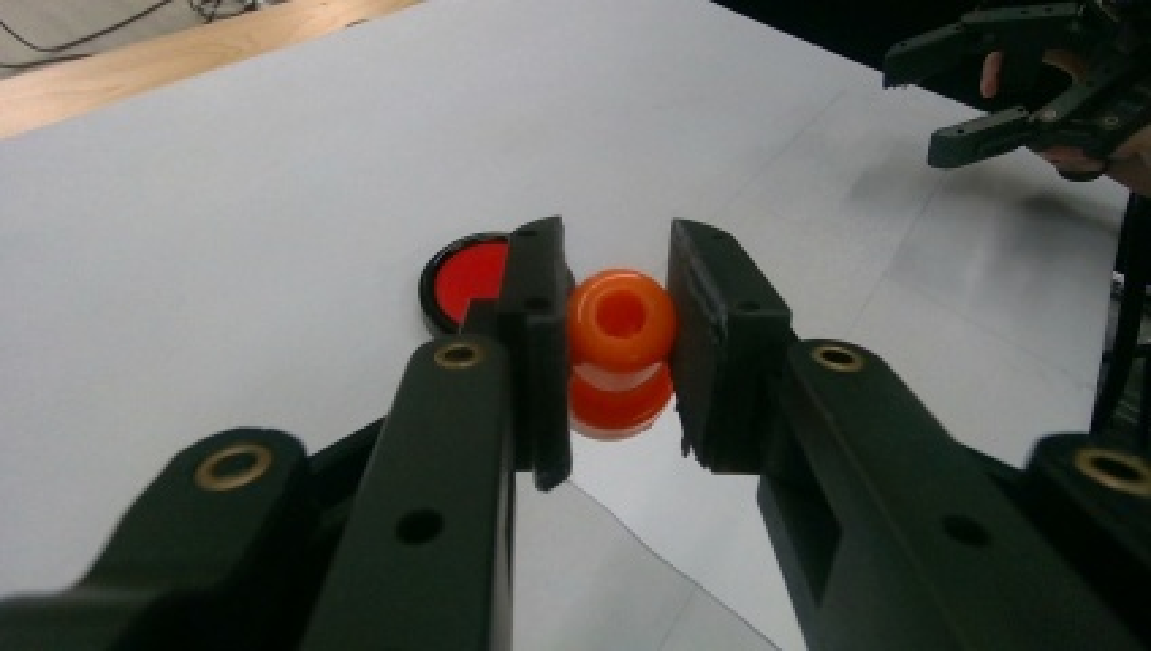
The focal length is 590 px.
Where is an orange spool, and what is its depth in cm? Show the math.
Location: (620, 310)
Edge pixels: (621, 269), (621, 438)
Apparent size = 438 - 269 = 169 px
Real size ≈ 3.1 cm
Depth = focal length · real size / apparent size = 590 · 3.1 / 169 = 10.8 cm
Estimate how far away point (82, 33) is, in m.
1.50
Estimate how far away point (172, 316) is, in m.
0.24
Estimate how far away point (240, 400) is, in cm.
22.0
